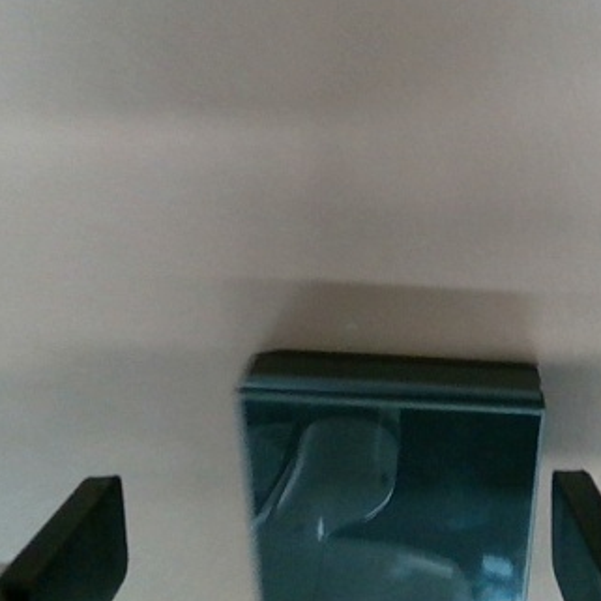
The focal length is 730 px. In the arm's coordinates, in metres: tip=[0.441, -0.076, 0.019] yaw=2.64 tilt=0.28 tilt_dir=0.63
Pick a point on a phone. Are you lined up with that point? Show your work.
Phone: at (392, 500)
Spot straight below the gripper: (346, 454)
Gap right in the image ≈ 0.011 m
Gap up in the image ≈ -0.013 m
Image right, in the arm's axes = (cos(yaw), sin(yaw)) = (cos(2.64), sin(2.64)) = (-0.877, 0.481)
Image up, in the arm's axes = (-sin(yaw), cos(yaw)) = (-0.481, -0.877)
Move = gap right × image right + gap up × image up = 0.011 × (-0.877, 0.481) + (-0.013) × (-0.481, -0.877) = (-0.003, 0.017) m
New position = tip + move = (0.441, -0.076) + (-0.003, 0.017) = (0.438, -0.059) m
Length of the move = √((-0.003)² + 0.017²) = 0.017 m
Lined up (within 0.02 m)? 0.017 < 0.02, so yes
